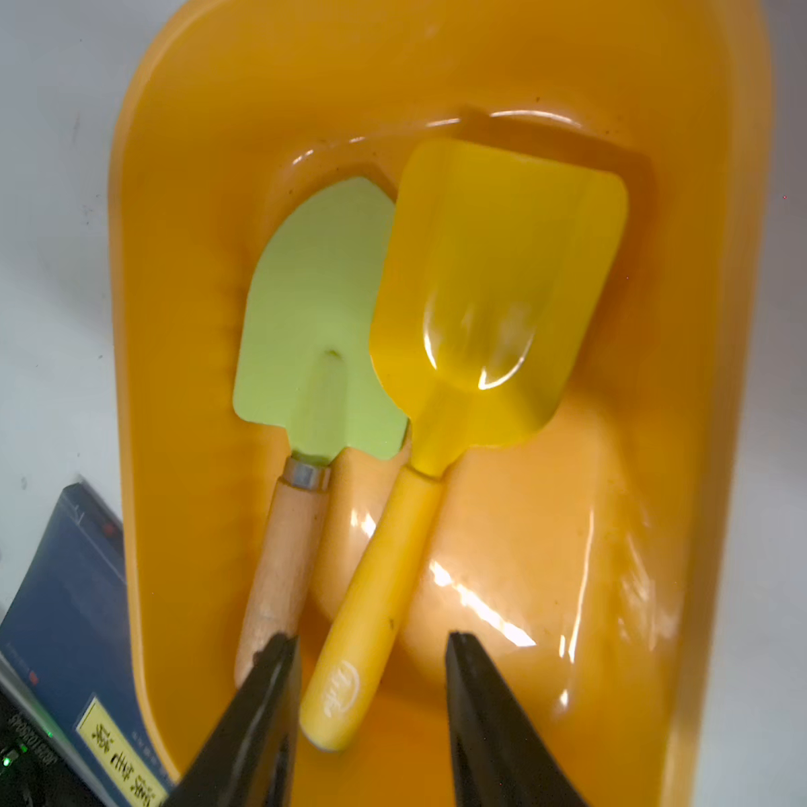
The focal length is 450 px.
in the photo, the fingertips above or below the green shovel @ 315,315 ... below
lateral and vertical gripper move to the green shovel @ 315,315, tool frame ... left 1.8 centimetres; up 3.8 centimetres
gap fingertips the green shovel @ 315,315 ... 11.6 centimetres
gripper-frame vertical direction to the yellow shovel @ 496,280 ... up
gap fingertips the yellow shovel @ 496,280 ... 10.3 centimetres
